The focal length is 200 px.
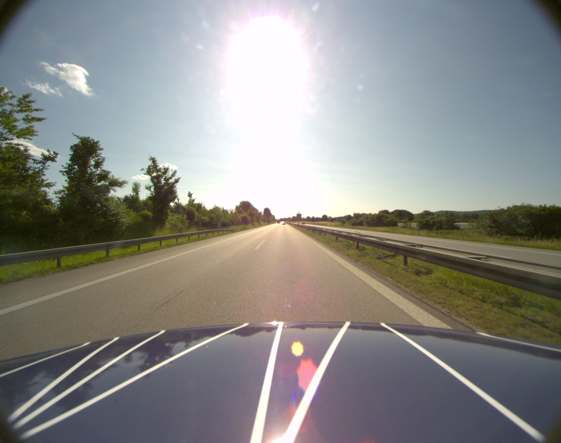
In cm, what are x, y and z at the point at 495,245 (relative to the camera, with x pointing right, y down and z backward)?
(1557, 160, -1432)

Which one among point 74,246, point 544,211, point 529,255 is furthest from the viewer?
point 544,211

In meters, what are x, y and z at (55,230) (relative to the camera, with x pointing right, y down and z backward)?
(-11.83, 0.33, -10.29)

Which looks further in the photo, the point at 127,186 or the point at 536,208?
the point at 536,208

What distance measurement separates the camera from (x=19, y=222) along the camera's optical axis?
374 inches

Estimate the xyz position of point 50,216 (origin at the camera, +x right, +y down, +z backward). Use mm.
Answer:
(-13299, -428, -11363)

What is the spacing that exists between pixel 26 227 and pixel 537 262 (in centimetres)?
2326

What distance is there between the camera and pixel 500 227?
76.6ft

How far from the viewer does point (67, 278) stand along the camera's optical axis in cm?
655

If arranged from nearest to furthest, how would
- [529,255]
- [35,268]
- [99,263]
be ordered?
[35,268] < [99,263] < [529,255]

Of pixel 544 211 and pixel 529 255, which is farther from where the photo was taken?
pixel 544 211

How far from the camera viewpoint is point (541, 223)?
19.5m

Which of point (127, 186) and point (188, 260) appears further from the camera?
point (127, 186)

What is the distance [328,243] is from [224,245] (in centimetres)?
752

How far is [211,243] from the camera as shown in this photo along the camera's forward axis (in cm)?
1585

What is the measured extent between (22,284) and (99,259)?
3.86 meters

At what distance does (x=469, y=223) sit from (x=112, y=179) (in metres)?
43.9

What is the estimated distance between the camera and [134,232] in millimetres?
16443

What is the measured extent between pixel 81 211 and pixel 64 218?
2.88 feet

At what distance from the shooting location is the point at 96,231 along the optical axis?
1257 cm

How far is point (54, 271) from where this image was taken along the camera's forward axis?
7.19 metres

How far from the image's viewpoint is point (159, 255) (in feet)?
35.1

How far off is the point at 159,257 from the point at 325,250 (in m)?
8.72
